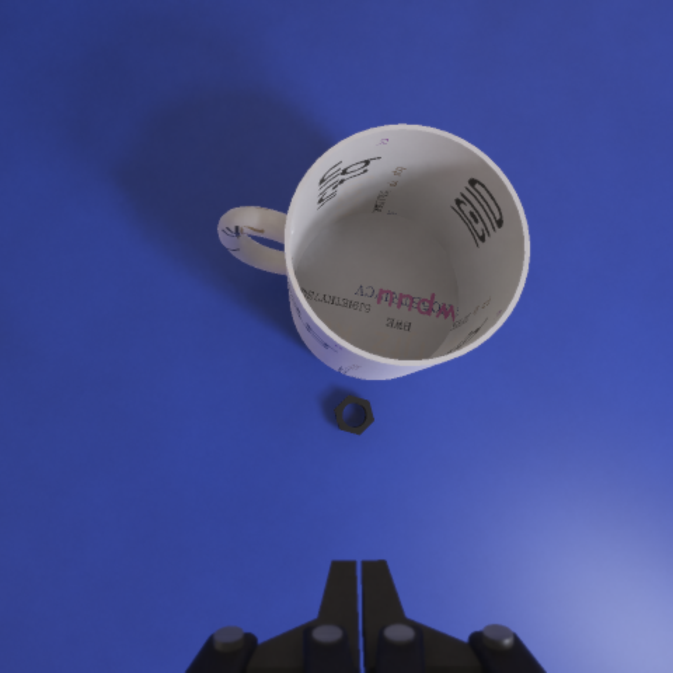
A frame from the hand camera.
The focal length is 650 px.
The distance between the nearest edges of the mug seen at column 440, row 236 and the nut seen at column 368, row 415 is 0.9cm.
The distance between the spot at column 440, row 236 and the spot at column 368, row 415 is 8.8cm.
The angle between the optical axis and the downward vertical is 8°.
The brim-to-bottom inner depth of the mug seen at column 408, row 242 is 8.8cm.
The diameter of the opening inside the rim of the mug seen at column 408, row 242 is 7.8cm.
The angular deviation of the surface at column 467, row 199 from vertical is 0°.
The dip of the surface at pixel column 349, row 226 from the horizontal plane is 1°.
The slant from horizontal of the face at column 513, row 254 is 90°.
